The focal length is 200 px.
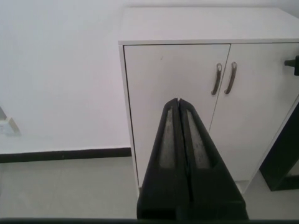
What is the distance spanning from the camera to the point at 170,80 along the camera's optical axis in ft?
1.503

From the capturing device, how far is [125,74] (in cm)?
43.4

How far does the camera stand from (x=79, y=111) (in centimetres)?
83.3

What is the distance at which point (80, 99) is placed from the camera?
792 mm

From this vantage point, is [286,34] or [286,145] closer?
[286,34]

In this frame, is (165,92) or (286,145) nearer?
(165,92)

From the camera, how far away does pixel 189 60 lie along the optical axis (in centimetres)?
42.6

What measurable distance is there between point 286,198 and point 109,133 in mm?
846

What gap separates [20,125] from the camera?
0.869 m

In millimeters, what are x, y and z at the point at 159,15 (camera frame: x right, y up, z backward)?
(25, 250, -528)

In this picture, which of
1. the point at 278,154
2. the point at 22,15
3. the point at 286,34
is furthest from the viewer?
the point at 278,154

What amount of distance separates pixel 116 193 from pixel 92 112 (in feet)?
1.229

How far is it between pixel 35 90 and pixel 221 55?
655mm

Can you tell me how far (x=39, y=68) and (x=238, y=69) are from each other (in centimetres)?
62.1

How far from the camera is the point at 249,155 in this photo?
0.686 meters

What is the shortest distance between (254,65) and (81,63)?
0.525 m

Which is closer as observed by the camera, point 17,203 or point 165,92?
point 165,92

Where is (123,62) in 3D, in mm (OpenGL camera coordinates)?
(-51, 99, -415)

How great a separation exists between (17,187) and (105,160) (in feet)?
1.292

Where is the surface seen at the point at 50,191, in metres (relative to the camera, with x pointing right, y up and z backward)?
(-0.435, -0.352, -0.918)

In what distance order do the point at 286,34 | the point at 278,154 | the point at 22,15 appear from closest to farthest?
the point at 286,34, the point at 22,15, the point at 278,154

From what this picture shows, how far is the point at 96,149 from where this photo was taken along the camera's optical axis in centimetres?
98.6

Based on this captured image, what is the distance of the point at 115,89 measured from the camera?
30.16 inches
